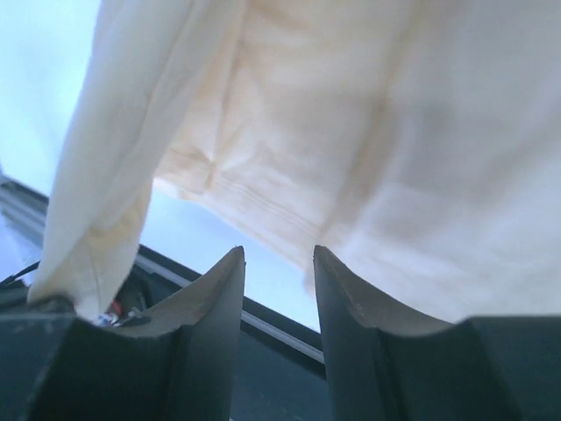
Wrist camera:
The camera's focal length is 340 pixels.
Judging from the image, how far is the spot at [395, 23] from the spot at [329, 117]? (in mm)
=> 48 mm
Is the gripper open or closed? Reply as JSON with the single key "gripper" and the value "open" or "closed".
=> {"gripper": "open"}
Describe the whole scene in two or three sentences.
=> Cream-coloured fabric, which looks like a garment or cloth with seams, is spread over a pale surface, and a fold of it hangs close to the camera on the left. Two dark gripper fingers reach in from the bottom of the view. Past the edge of the pale surface there is a dark area, with some blurry dark objects at the lower left.
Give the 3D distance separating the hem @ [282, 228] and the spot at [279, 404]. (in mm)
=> 162 mm
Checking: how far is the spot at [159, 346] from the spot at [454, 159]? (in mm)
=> 129 mm
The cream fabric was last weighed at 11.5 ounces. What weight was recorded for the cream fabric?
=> 11.5 ounces
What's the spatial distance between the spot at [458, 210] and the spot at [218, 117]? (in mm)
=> 140 mm
